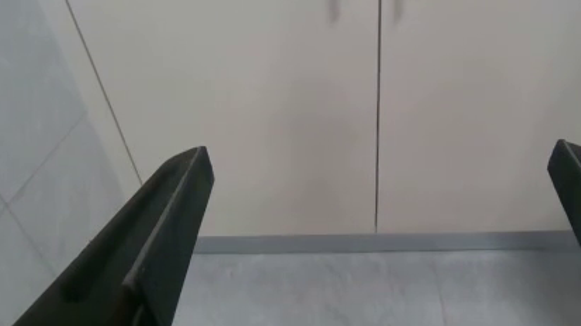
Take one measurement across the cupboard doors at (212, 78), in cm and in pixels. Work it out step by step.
Real size ≈ 39.2 cm
Opposite edges: (100, 78), (376, 78)
Size in pixels = 376 - 100 = 276 px
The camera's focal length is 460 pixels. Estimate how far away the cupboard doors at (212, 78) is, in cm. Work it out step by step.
Depth = focal length * real size / size in pixels = 460 * 39.2 / 276 = 65.3 cm
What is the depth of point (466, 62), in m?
0.647
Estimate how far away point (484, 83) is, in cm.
67.2
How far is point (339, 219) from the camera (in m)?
0.859
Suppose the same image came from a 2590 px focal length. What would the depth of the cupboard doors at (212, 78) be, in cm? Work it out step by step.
Depth = focal length * real size / size in pixels = 2590 * 39.2 / 276 = 367.9 cm
